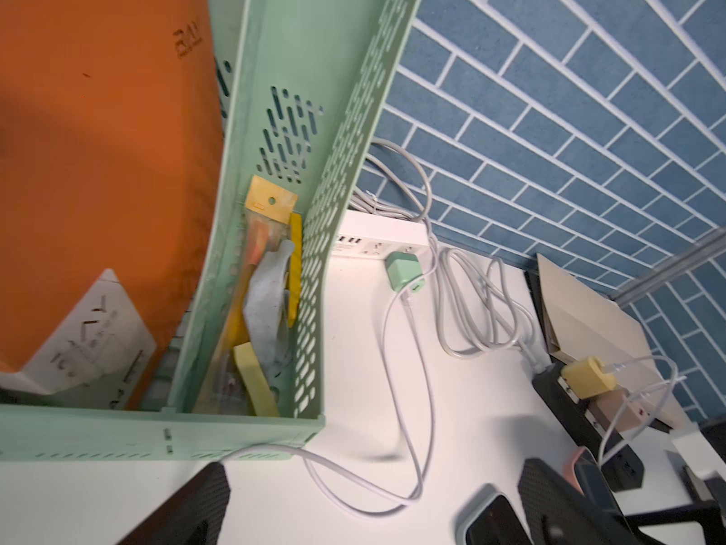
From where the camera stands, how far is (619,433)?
0.36 meters

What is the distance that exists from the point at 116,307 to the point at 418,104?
375mm

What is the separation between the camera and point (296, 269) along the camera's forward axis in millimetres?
314

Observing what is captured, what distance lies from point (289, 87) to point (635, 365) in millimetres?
691

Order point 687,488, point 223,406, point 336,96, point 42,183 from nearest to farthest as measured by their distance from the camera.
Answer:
point 42,183 → point 223,406 → point 336,96 → point 687,488

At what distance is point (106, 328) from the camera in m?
0.18

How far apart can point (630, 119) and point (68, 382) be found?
0.64m

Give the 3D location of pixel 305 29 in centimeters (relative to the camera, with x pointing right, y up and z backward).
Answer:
(-4.5, 18.1, -25.8)

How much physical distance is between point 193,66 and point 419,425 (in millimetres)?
342

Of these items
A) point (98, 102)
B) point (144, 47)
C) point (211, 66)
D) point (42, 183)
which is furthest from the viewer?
point (211, 66)

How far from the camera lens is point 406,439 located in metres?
0.29

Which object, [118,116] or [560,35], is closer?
[118,116]

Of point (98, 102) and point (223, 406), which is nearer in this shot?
point (98, 102)

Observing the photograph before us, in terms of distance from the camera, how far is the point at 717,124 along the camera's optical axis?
43.5cm

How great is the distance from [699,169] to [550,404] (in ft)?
1.48

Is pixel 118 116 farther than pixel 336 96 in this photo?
No

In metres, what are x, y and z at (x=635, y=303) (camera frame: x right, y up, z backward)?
(0.667, -0.072, -0.714)

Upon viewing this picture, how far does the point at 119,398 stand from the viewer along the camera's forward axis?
195 mm

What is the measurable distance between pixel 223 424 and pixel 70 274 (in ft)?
0.33

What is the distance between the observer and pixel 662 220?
570mm

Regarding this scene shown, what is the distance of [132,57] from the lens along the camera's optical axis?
17.0cm

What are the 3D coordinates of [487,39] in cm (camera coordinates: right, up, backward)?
(14.0, 24.3, -35.2)

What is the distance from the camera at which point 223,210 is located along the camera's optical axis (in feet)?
0.77
